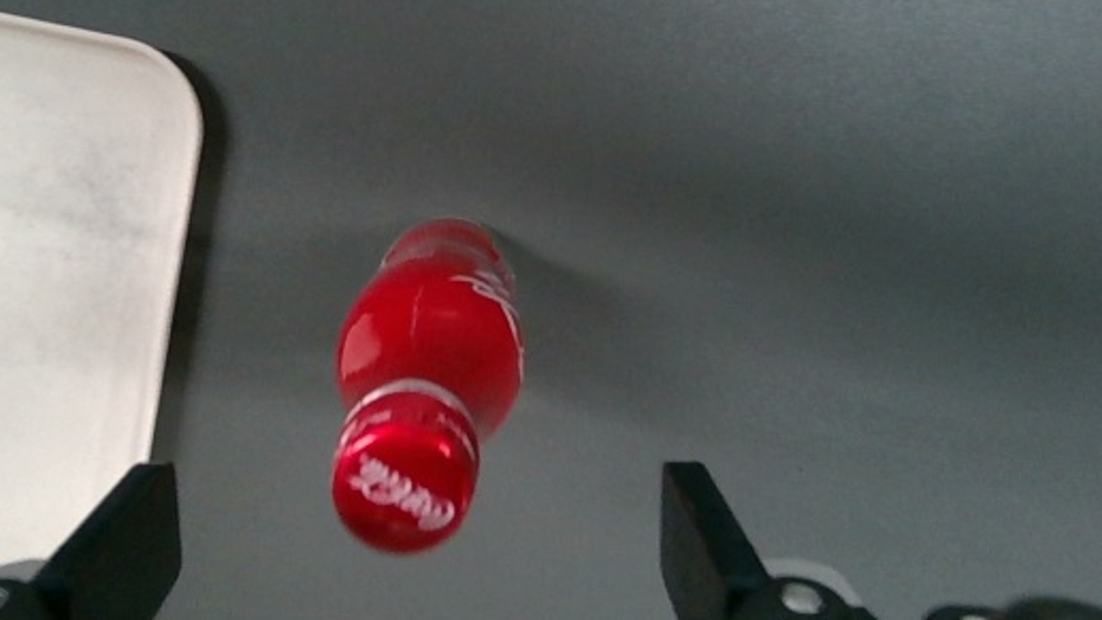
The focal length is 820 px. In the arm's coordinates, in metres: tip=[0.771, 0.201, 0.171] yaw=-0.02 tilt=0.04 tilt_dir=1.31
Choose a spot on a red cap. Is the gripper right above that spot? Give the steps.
Red cap: at (406, 480)
Spot straight below the gripper: (410, 478)
Offset right in the image ≈ 0.000 m
Offset up in the image ≈ 0.003 m
Image right, in the arm's axes = (cos(yaw), sin(yaw)) = (cos(-0.02), sin(-0.02)) = (1.000, -0.020)
Image up, in the arm's axes = (-sin(yaw), cos(yaw)) = (0.020, 1.000)
Move = offset right · image right + offset up · image up = 0.000 · (1.000, -0.020) + 0.003 · (0.020, 1.000) = (0.000, 0.003) m
New position = tip + move = (0.771, 0.201) + (0.000, 0.003) = (0.771, 0.204) m
Length of the move = √(0.000² + 0.003²) = 0.003 m
Lined up (within 0.02 m)? 0.003 < 0.02, so yes
